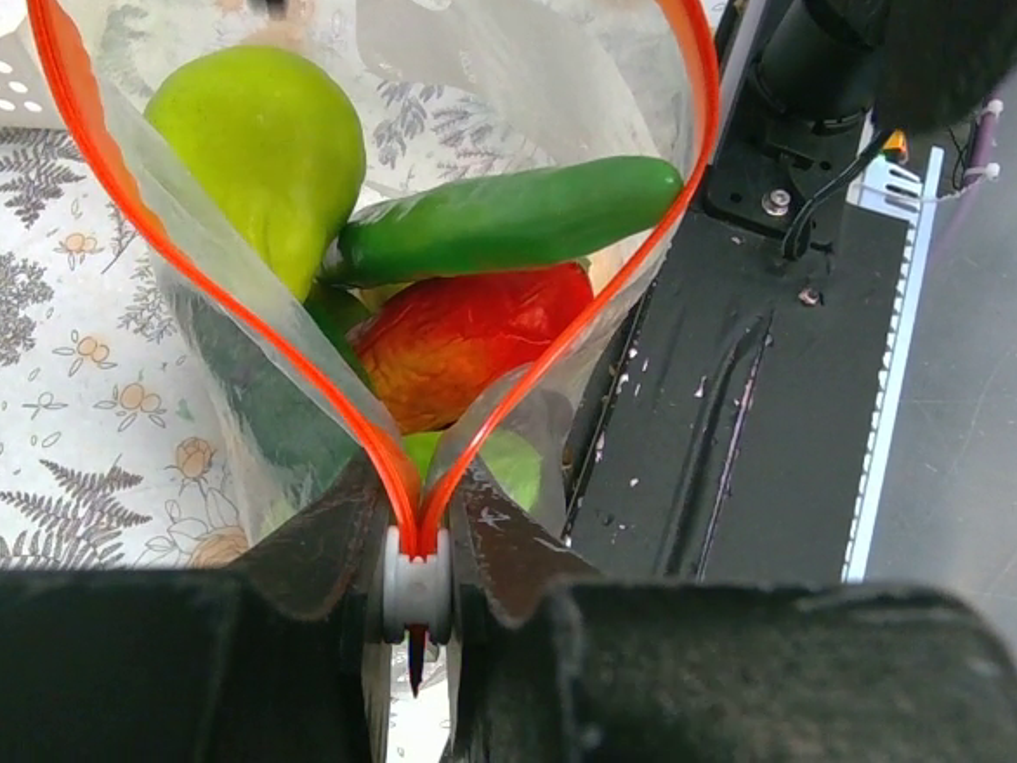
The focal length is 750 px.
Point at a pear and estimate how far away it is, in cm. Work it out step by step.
Pixel: (255, 139)
Edge pixels: (200, 58), (344, 222)
Size in pixels = √((344 − 200)² + (222 − 58)²) = 218 px
Actual size ≈ 6.4 cm
Distance from the camera = focal length × actual size / size in pixels = 750 × 6.4 / 218 = 22.0 cm
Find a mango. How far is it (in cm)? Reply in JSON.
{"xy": [472, 330], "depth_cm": 21.4}
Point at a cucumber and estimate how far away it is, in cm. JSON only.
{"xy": [498, 217], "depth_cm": 17.2}
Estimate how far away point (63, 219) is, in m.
0.391
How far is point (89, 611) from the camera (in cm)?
3.3
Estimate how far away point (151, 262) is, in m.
0.383
